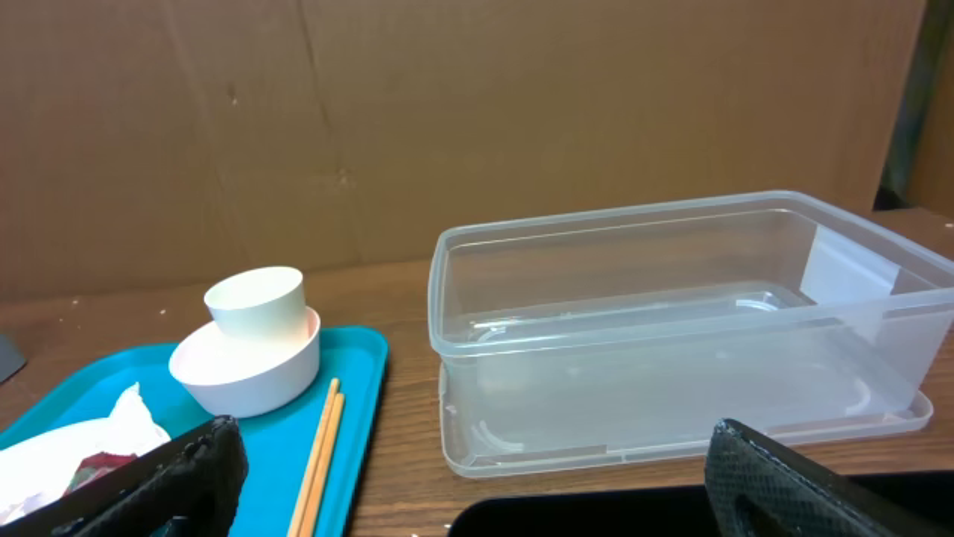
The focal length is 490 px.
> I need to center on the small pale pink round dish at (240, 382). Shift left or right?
The answer is left.
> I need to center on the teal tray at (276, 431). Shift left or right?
The answer is left.
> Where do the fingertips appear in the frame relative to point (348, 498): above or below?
In the frame, the fingertips are above point (348, 498).
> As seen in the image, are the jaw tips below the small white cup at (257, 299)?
Yes.
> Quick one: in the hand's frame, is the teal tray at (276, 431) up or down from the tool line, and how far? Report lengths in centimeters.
Move the gripper 19.8 cm down.
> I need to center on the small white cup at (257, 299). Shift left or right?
The answer is left.
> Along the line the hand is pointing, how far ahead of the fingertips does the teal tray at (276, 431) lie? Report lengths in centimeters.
That'd be 21.1 cm.
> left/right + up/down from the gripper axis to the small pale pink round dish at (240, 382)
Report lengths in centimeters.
Shift 17.3 cm left and 15.4 cm down.
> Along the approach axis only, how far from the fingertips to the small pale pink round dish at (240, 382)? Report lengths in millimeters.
That'd be 214 mm.
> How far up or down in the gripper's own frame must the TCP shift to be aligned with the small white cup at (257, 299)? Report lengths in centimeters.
Shift 12.1 cm down.
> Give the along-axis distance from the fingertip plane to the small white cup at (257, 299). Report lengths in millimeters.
Close to 281 mm.
